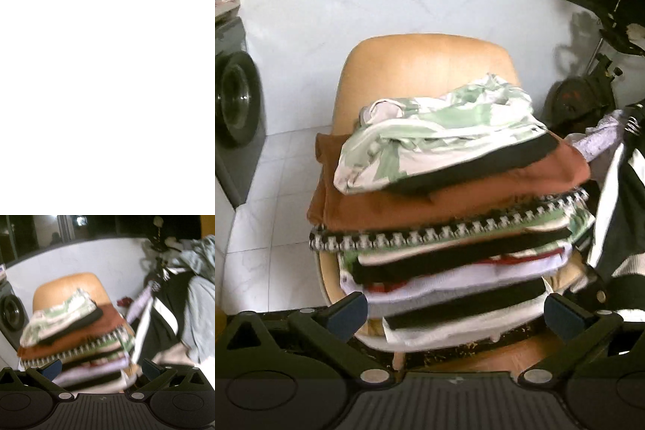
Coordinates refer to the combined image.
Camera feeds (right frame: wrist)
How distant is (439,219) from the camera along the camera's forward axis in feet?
1.249

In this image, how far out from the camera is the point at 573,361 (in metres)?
0.060

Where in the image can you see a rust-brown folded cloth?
(454, 201)

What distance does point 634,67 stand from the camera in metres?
1.207

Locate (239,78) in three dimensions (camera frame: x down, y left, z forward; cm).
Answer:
(-69.5, 97.8, 104.5)

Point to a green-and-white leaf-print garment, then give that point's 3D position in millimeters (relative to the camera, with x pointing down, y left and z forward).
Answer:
(439, 134), at (-107, -11, 360)

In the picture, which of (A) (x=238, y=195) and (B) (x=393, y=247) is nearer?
(B) (x=393, y=247)

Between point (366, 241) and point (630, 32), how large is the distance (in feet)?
5.907

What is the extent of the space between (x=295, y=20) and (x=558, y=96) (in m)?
1.632

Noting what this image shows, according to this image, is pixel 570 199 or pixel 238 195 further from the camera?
pixel 238 195

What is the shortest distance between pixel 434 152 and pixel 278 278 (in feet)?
2.983

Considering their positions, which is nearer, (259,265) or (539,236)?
(539,236)

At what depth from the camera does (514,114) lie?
381 mm

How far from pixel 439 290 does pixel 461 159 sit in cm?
21.5

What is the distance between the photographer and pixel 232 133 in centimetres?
99.1

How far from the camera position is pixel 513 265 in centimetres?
45.4

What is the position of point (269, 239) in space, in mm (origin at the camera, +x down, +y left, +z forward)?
(99, 702, 1066)

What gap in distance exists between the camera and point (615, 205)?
1.534 ft

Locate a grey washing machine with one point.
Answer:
(226, 104)

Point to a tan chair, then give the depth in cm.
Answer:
(424, 63), 52.6 cm

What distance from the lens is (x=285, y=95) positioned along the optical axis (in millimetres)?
1391
